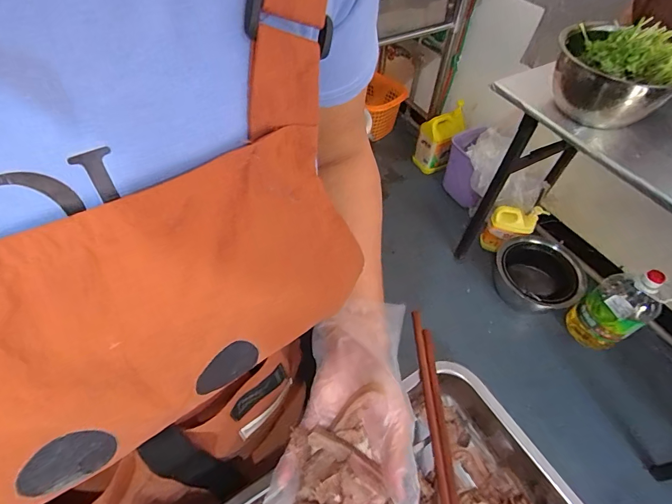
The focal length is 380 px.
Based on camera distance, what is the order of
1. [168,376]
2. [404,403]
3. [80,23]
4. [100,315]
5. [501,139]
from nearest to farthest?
[80,23], [100,315], [168,376], [404,403], [501,139]

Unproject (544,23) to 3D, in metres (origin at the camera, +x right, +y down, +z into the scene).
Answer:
(0.713, -0.787, 1.290)

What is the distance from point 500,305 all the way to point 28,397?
150.5cm

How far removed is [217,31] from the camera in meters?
0.140

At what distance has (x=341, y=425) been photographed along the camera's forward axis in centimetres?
33.0

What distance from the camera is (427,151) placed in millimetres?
1733

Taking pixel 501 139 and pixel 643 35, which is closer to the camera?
pixel 643 35

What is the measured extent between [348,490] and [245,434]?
11.2 cm

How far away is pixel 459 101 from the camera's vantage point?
63.78 inches

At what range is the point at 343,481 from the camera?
0.994 ft

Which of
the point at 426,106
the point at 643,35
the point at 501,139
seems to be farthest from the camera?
the point at 426,106

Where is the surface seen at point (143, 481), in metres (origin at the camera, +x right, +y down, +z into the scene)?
(-0.148, 0.175, 0.302)

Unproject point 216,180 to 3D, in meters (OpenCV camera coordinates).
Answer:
(-0.049, -0.029, 0.153)

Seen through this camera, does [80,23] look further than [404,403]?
No

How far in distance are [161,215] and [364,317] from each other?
0.229 metres

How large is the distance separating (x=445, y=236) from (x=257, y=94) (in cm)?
159.1

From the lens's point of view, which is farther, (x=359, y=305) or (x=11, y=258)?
(x=359, y=305)

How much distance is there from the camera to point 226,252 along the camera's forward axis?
16.0cm

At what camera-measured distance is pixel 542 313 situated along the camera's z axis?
142.6 centimetres

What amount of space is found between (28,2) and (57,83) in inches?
0.93

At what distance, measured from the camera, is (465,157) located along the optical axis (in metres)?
1.550

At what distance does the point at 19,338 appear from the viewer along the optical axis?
12.6cm

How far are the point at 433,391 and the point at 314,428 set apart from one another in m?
0.126
